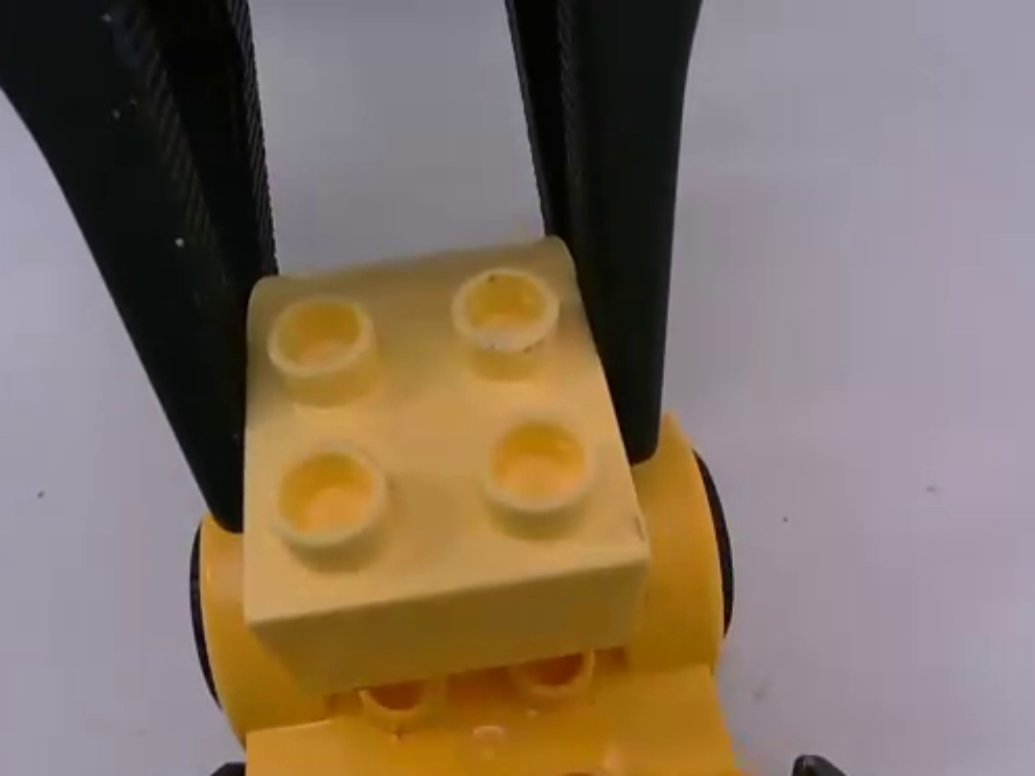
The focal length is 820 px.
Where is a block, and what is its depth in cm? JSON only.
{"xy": [443, 512], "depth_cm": 6.9}
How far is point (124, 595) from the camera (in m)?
0.121
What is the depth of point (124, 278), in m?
0.067
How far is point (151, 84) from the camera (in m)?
0.062
